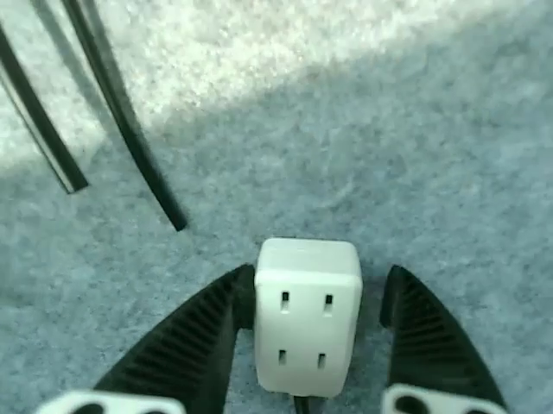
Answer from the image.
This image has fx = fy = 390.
Give me the range from the camera to the point at [122, 125]. Answer in cm. Just the number.
Answer:
11.3
Depth to the point at [461, 105], please. Answer in cm. Just the number.
Answer:
11.0
What's the distance from my viewpoint to the point at [526, 223]? Answer in cm. Just the number.
Answer:
12.2
how far is the point at [122, 125] from the point at [186, 160] in real life
Answer in cm. Just the number.
Answer:
2.0
Can you tell how far the point at [136, 195] is from the camera? Answer in cm. Just the number.
Answer:
12.4
Is the point at [175, 212] at less than 17 cm from the camera? Write 1 for yes and 0 for no.
Answer:
1
